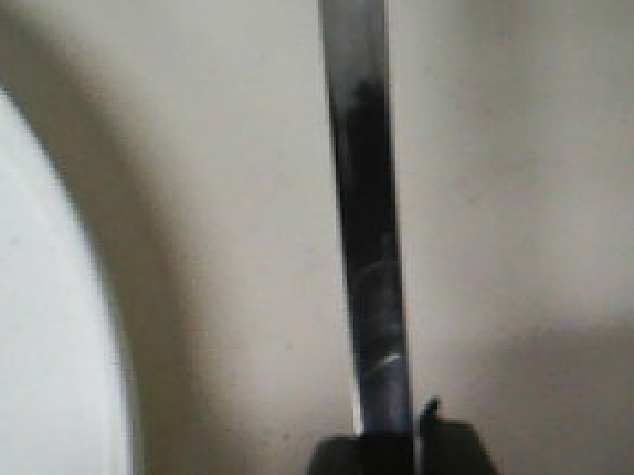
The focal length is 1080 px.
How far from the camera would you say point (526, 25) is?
0.509ft

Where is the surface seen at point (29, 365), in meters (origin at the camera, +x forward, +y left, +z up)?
(0.168, 0.043, -0.019)

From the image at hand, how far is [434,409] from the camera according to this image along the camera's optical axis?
0.148 metres

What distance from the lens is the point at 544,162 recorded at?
15.3 centimetres

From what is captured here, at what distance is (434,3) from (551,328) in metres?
0.050

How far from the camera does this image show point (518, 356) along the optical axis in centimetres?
15.1

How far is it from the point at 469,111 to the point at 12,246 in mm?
72

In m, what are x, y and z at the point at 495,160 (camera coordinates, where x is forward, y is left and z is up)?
(0.155, -0.026, 0.011)

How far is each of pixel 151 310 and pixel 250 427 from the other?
0.023 meters

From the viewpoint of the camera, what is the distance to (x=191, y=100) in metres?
0.167

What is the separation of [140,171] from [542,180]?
6.1cm

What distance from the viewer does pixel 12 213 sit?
0.167m

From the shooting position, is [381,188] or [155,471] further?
[155,471]

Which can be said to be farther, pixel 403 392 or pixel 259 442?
pixel 259 442

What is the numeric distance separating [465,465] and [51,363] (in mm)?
83

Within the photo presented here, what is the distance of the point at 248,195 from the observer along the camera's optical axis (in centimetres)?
16.3

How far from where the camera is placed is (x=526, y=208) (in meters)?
0.153

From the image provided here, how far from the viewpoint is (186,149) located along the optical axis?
16.6 cm

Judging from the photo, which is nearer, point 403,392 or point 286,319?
point 403,392

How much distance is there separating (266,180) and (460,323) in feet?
0.118

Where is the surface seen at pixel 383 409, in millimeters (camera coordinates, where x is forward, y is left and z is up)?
(107, -7, -17)
